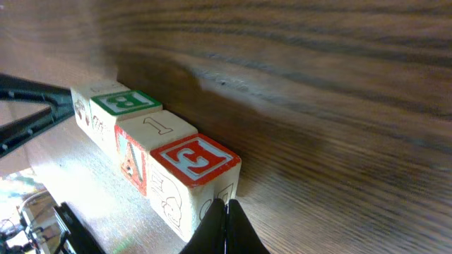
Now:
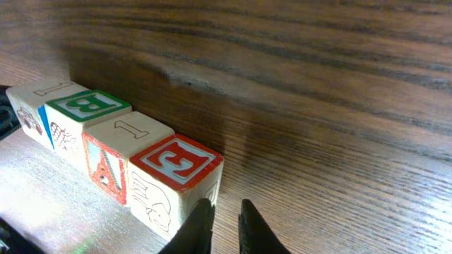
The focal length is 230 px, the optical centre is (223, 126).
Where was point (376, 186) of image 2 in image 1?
[443, 210]
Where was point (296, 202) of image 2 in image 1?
[335, 219]
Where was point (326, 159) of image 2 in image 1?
[373, 170]
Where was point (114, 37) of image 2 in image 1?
[158, 41]
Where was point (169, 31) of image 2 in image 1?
[206, 31]
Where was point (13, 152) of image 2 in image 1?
[78, 147]
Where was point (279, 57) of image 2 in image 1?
[318, 51]
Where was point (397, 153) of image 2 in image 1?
out of view
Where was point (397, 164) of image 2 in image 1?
out of view
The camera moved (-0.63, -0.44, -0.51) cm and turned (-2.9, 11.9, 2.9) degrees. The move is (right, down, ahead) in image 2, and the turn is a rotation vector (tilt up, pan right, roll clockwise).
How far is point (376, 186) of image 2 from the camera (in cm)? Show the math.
Same point in image 1: (443, 210)
Lens distortion: small
With the camera's turn undone = (443, 210) rotated by (2.9, -11.9, -2.9) degrees = (366, 177)
Shift in x = 366 − 376 = -10 px
Pixels from centre = 366 − 223 = 143 px
Depth = (focal length × move right − pixels from centre × move ahead) / shift = (230 × (-0.63) − 143 × (-0.51)) / (-10) = (-144.9 − (-72.93)) / (-10) = -71.97 / (-10) = 7.2 cm
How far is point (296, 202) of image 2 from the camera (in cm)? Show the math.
Same point in image 1: (335, 219)
Lens distortion: small
With the camera's turn undone = (335, 219) rotated by (2.9, -11.9, -2.9) degrees = (283, 195)
Shift in x = 283 − 296 = -13 px
Pixels from centre = 283 − 223 = 60 px
Depth = (focal length × move right − pixels from centre × move ahead) / shift = (230 × (-0.63) − 60 × (-0.51)) / (-13) = (-144.9 − (-30.6)) / (-13) = -114.3 / (-13) = 8.8 cm
